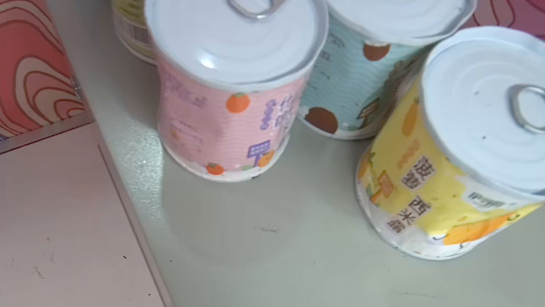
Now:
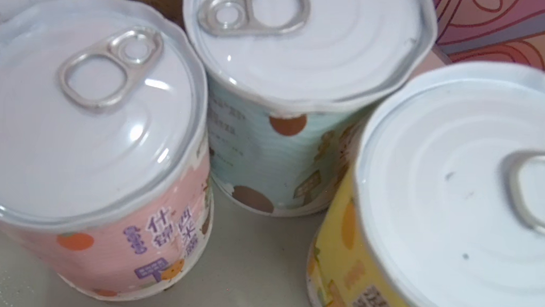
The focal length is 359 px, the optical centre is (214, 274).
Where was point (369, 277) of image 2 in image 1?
[422, 149]
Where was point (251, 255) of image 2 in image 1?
[316, 162]
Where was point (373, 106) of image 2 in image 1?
[432, 45]
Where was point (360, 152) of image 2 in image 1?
[424, 70]
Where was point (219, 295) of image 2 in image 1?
[291, 187]
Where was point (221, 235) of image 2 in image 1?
[294, 146]
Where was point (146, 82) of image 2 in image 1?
[284, 8]
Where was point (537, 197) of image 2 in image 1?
[527, 111]
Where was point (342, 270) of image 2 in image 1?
[396, 157]
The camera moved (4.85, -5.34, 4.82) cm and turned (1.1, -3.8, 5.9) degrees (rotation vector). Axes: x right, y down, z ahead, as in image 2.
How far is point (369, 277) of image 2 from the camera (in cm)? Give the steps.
Same point in image 1: (422, 149)
Lens distortion: small, but non-square pixels can throw off triangulation
Depth by eye ≈ 9.1 cm
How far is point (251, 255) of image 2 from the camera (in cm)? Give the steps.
Same point in image 1: (316, 162)
Lens distortion: small, but non-square pixels can throw off triangulation
Depth by eye ≈ 15.0 cm
